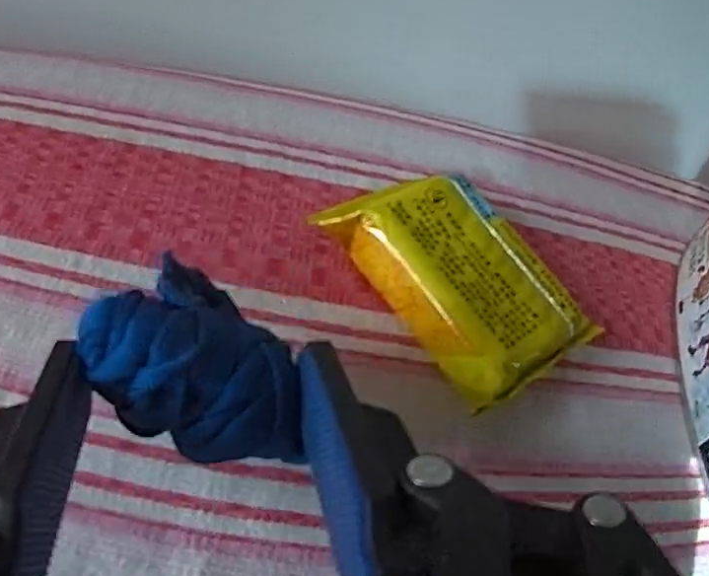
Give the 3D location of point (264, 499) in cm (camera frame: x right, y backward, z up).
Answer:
(-2.0, -14.2, -5.2)

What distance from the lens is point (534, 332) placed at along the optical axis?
173mm

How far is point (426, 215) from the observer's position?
7.30 inches

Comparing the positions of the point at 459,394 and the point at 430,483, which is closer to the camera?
the point at 430,483

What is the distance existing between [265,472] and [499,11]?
19.5 centimetres

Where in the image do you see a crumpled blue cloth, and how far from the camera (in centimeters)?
(209, 405), 11.1 centimeters

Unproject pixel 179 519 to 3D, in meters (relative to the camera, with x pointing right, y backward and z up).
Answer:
(-0.038, -0.133, -0.055)

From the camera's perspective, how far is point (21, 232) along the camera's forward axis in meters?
0.165

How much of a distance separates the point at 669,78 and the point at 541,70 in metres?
0.069

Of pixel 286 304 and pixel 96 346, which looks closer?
pixel 96 346

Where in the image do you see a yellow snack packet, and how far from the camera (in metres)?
(465,287), 0.173 metres

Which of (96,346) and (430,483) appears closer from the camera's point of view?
(430,483)

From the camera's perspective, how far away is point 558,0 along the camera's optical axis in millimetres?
225

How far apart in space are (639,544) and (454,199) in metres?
0.137

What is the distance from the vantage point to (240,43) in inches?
9.28

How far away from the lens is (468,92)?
26.1 centimetres

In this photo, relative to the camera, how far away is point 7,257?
15.8 centimetres

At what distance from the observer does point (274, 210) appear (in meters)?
0.203

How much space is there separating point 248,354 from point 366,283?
85 millimetres
